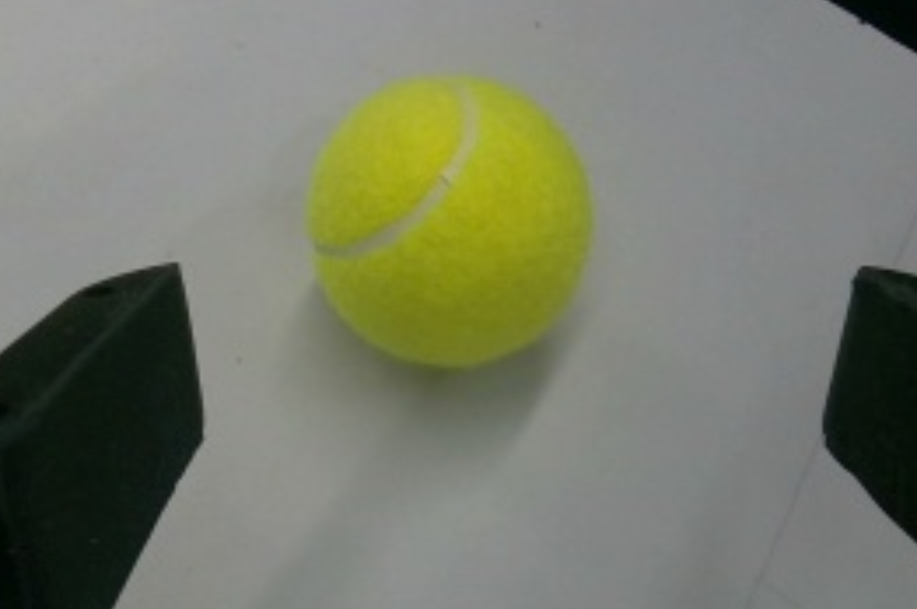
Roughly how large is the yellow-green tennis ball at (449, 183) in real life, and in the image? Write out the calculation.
Actual size ≈ 6.2 cm
Endpoints: (449, 78), (449, 365)
Apparent size = 365 - 78 = 287 px
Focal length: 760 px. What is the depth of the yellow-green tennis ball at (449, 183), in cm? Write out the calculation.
Distance = focal length × actual size / apparent size = 760 × 6.2 / 287 = 16.4 cm
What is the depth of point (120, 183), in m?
0.204
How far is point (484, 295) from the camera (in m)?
0.156
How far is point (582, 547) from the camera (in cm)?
18.5
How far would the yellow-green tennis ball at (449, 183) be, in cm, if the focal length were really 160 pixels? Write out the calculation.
Distance = focal length × actual size / apparent size = 160 × 6.2 / 287 = 3.5 cm
